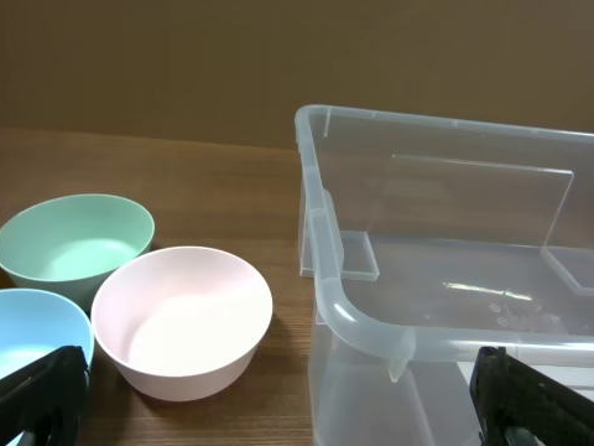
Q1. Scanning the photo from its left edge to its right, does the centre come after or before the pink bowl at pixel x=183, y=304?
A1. after

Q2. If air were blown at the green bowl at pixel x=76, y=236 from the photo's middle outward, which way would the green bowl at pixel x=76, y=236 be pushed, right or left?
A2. left

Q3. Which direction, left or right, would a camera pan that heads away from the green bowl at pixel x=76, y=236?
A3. right

